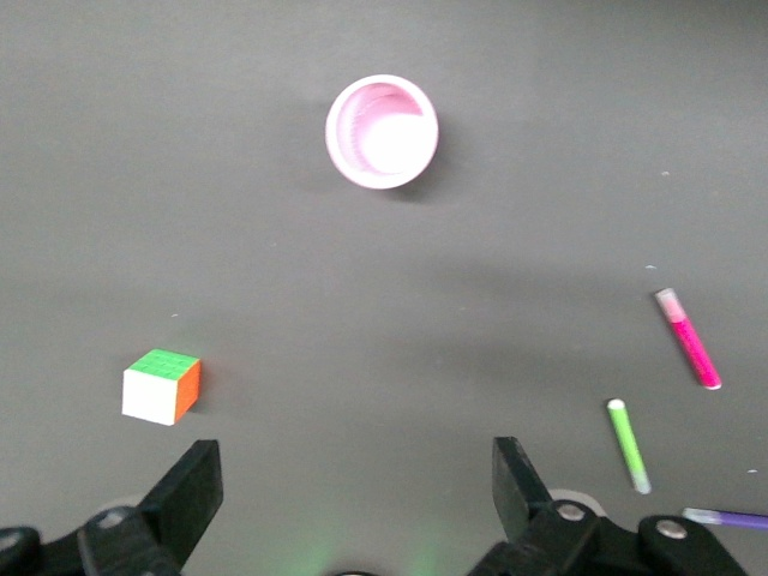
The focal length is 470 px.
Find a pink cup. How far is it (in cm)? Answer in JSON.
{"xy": [382, 119], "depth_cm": 46.4}
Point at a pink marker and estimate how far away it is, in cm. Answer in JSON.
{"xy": [676, 315], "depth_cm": 49.5}
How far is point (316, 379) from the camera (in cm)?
56.8
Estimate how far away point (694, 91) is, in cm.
43.6
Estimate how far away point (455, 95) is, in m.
0.457
